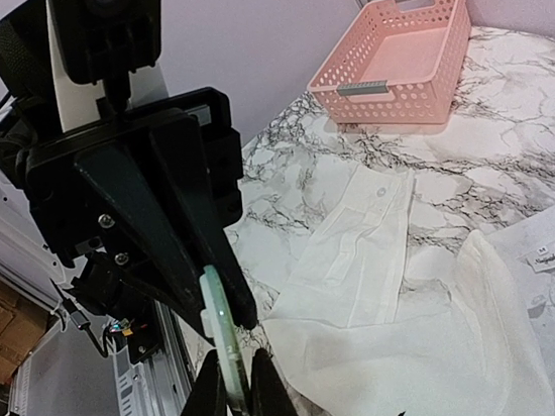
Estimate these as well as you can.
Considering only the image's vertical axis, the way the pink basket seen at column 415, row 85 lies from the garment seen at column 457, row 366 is up.
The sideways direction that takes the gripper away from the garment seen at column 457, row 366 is left.
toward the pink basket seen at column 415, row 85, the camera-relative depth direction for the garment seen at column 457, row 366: farther
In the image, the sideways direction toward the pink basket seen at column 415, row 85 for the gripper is right.
